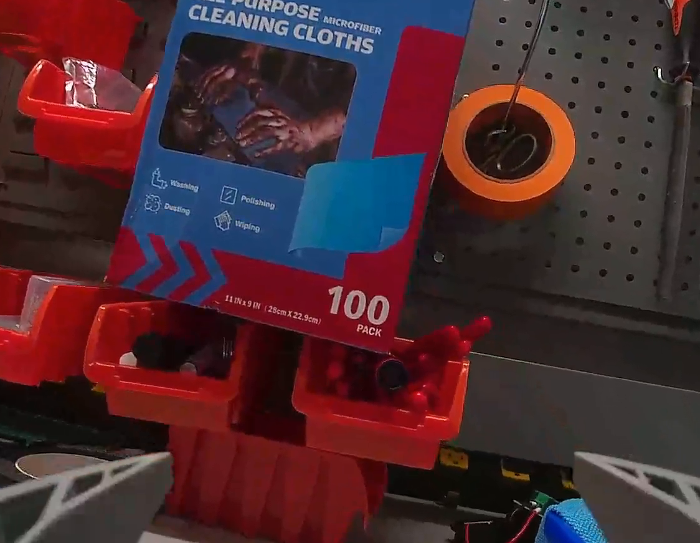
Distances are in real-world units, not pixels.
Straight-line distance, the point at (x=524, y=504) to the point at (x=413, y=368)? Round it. My estimate is 15 cm.
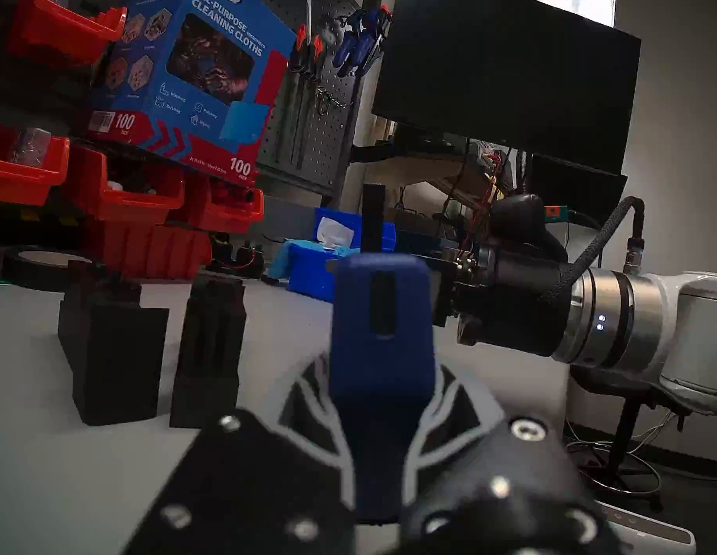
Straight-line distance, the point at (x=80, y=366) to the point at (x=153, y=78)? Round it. My estimate is 33 cm.
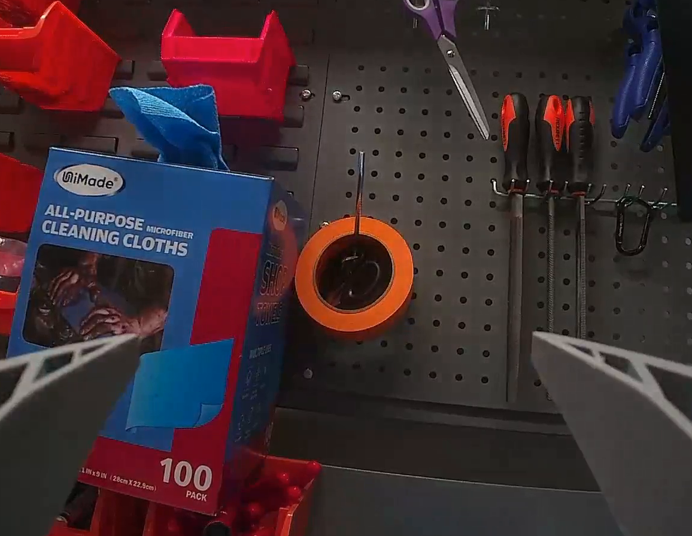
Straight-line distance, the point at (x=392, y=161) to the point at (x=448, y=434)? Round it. My estimate is 28 cm.
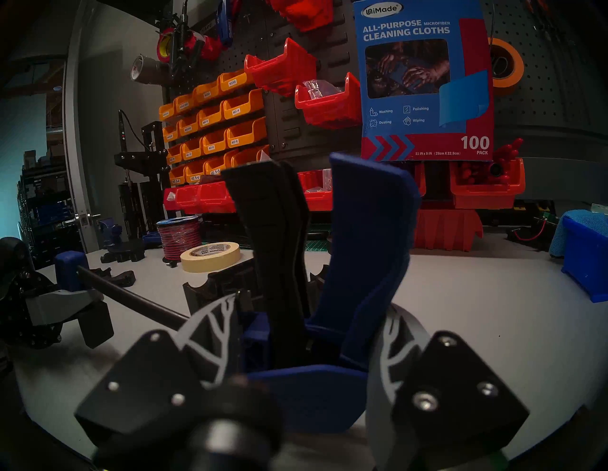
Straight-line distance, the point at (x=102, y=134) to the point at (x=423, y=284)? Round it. My estimate is 187 cm.
